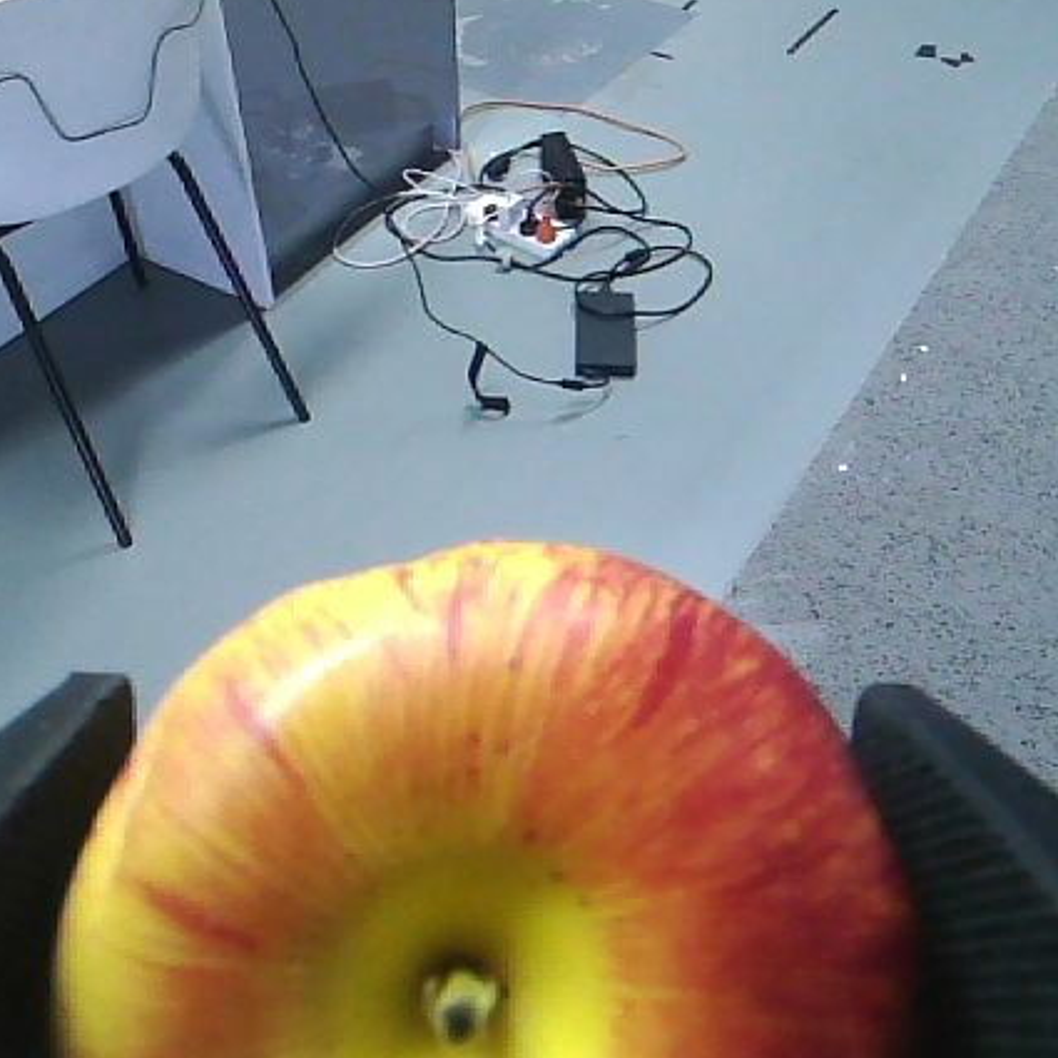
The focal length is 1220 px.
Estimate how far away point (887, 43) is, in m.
2.88
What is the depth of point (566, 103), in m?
2.71
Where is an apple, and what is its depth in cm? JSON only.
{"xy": [489, 822], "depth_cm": 9.1}
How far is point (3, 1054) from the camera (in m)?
0.09
